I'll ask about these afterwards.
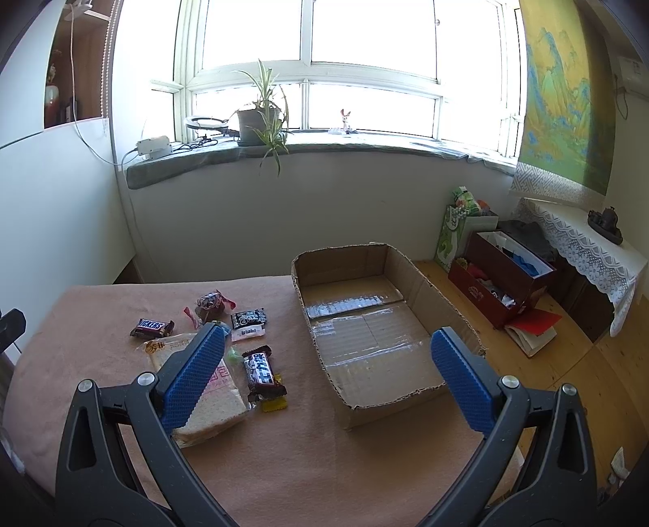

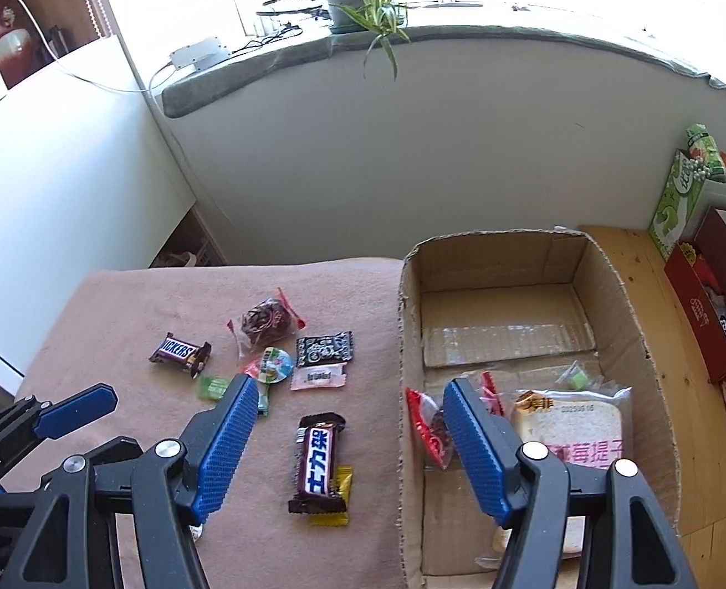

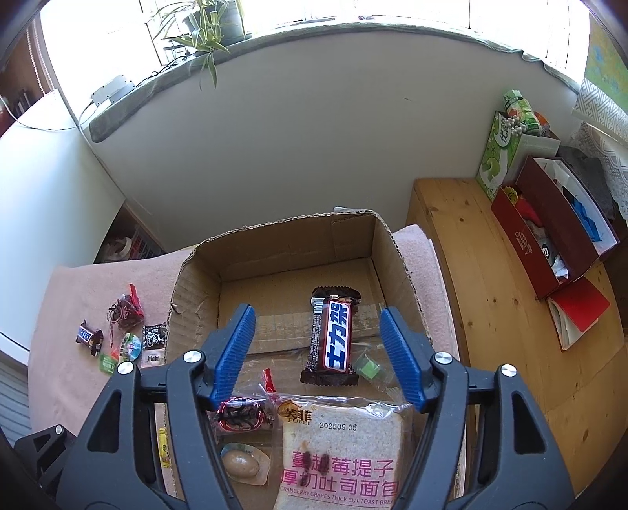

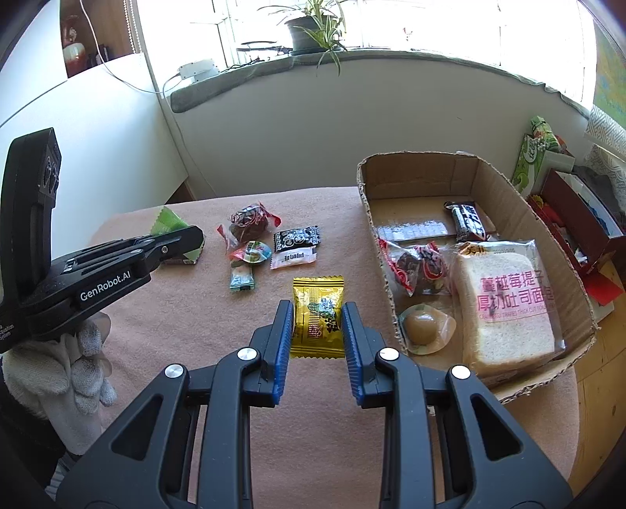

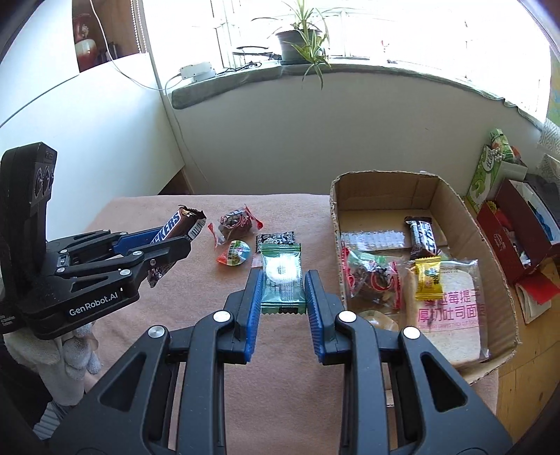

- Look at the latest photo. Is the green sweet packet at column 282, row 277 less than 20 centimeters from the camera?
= yep
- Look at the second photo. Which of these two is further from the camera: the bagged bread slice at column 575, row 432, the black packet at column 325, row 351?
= black packet
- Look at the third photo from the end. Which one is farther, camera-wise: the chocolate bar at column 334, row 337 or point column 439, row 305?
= point column 439, row 305
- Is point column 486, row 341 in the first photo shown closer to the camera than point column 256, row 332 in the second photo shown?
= nope
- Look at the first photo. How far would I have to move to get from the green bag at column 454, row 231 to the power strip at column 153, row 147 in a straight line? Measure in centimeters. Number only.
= 111.5
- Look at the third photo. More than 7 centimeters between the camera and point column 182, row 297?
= yep
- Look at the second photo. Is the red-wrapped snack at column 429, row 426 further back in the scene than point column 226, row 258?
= nope
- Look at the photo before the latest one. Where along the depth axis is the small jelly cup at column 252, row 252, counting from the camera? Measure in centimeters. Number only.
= 24.8
